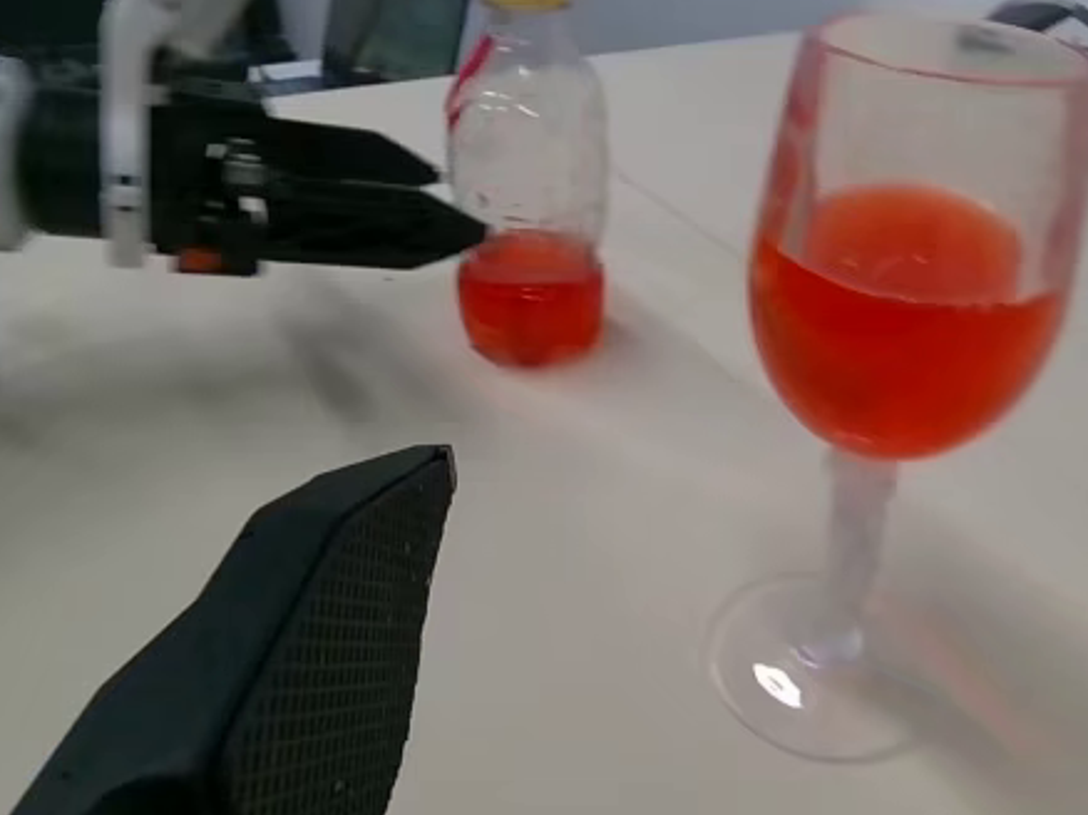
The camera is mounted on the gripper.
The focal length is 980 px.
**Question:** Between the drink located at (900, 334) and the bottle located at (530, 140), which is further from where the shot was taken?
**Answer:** The bottle.

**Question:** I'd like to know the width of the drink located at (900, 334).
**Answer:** 6 cm.

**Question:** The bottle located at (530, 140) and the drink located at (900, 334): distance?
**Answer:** 20 cm.

